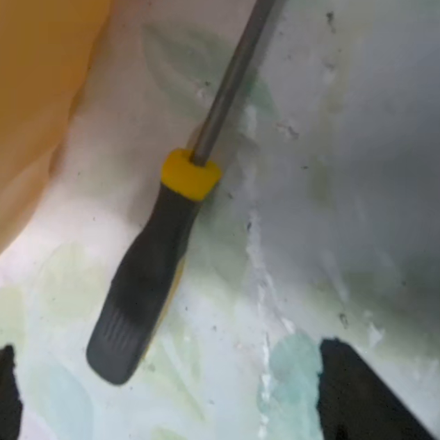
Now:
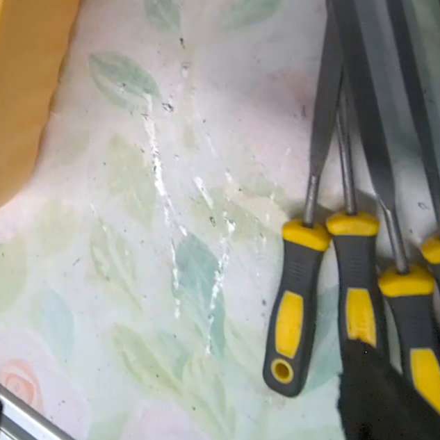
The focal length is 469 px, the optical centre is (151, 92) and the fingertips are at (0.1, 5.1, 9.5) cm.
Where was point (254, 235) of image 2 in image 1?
[418, 353]
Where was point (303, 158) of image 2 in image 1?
out of view
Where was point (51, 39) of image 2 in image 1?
out of view
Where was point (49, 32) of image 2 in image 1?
out of view
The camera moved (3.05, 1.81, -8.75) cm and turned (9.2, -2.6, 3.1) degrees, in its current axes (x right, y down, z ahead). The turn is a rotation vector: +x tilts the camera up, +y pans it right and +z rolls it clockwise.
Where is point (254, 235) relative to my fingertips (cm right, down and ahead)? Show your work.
Same point in image 1: (418, 353)
Lens distortion: small
Without the rotation = (418, 353) rotated by (-9.2, 2.6, -3.1) degrees = (498, 454)
Shift in x = 498 − 254 = 244 px
Pixels from centre = 498 − 151 = 347 px
Depth = (focal length × move right − pixels from centre × move ahead) ÷ shift = (469 × 3.05 − 347 × (-8.75)) ÷ 244 = (1430.45 − (-3036.25)) ÷ 244 = 4466.7 ÷ 244 = 18.3 cm
Right of the camera ≈ 4.0 cm
Down from the camera ≈ 5.2 cm
From the fingertips = (right, down, depth) − fingertips = (4.0, 5.2, 18.3) − (0.1, 5.1, 9.5) = (3.9, 0.1, 8.8) cm
If I closed now, would that point be between the fingertips? no
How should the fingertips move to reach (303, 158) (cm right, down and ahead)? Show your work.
Same point in image 1: out of view, so can't triangulate
Estimated depth ≈ 17.6 cm
Right of the camera ≈ 5.7 cm
Down from the camera ≈ 2.3 cm
From the fingertips = (right, down, depth) − fingertips = (5.7, 2.3, 17.6) − (0.1, 5.1, 9.5) = (5.6, -2.8, 8.1) cm
If I closed now, would that point be between the fingertips? no
